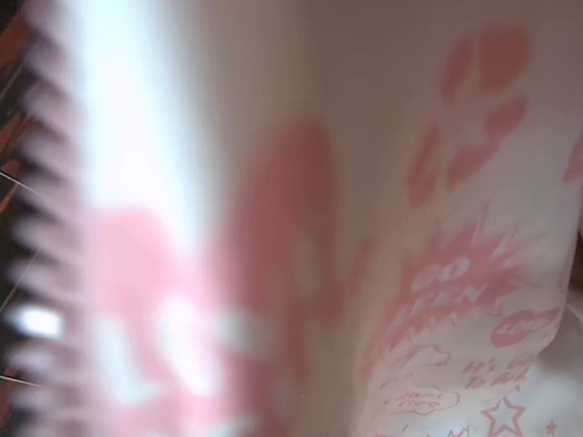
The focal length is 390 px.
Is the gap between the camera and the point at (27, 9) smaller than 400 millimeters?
no
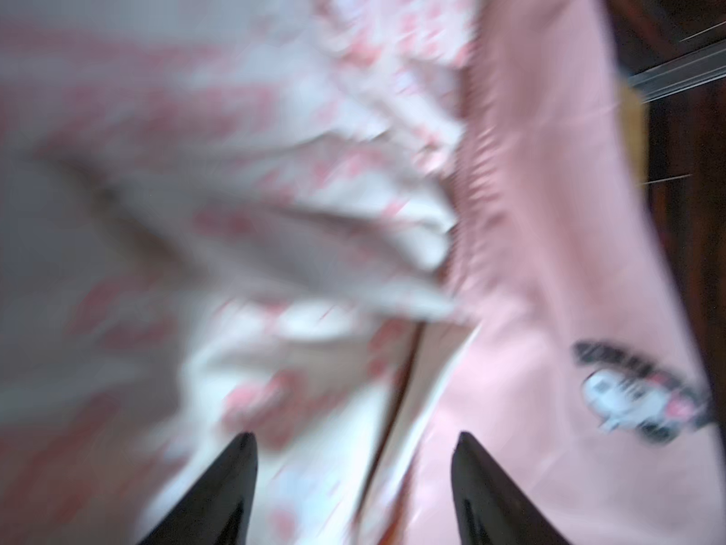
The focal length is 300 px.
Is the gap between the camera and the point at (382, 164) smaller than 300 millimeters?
yes
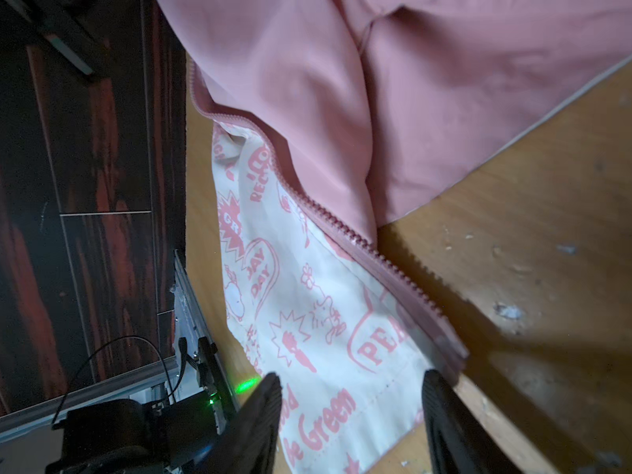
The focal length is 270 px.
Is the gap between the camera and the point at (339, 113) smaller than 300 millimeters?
yes
